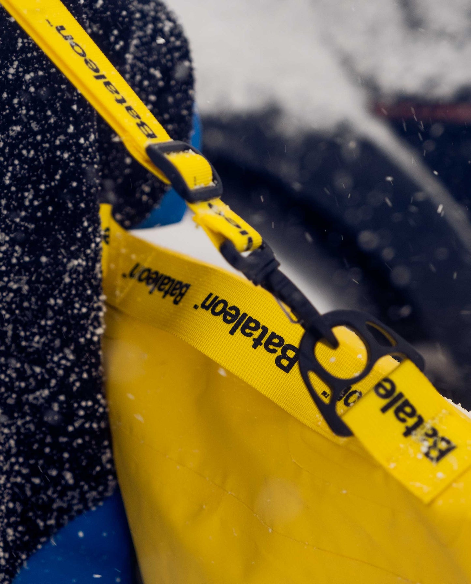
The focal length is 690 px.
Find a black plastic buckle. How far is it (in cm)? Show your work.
Pixel: (375, 351)
Endpoints: (312, 396), (384, 325)
Apparent size = sqrt((384 - 312)^2 + (396 - 325)^2) = 101 px
Actual size: about 4.3 cm
Distance from the camera = focal length * actual size / apparent size = 690 * 4.3 / 101 = 29.4 cm
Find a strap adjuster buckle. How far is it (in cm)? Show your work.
Pixel: (176, 175)
Endpoints: (151, 144), (215, 198)
Apparent size = sqrt((215 - 151)^2 + (198 - 144)^2) = 84 px
Actual size: about 3.7 cm
Distance from the camera = focal length * actual size / apparent size = 690 * 3.7 / 84 = 30.4 cm
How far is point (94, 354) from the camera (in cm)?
35.4
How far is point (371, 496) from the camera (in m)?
0.30
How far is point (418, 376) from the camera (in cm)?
28.7
